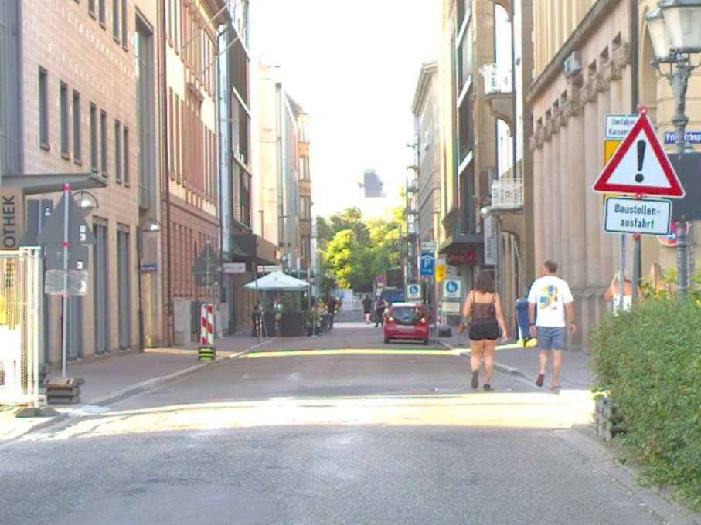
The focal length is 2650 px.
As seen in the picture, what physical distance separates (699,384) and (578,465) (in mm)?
6334

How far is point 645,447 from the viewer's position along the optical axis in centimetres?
2265

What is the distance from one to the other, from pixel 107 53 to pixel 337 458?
37.3 m

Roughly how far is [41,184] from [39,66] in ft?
12.2

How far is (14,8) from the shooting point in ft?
150

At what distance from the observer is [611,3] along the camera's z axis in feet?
197

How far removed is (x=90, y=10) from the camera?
187ft

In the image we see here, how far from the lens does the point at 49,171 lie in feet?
164

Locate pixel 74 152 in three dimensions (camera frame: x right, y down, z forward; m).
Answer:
(-5.57, -2.20, 53.68)

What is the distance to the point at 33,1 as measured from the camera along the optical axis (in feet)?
163

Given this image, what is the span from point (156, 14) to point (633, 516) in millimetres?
55982

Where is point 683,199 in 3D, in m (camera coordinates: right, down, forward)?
(2.99, -0.57, 23.79)

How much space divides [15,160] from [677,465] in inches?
1035

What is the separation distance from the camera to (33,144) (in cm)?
4934

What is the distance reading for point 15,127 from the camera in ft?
149

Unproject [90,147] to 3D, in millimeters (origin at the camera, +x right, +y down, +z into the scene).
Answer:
(-5610, -2461, 57168)

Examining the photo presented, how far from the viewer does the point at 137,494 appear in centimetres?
2074

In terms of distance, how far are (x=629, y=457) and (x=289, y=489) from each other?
403 cm
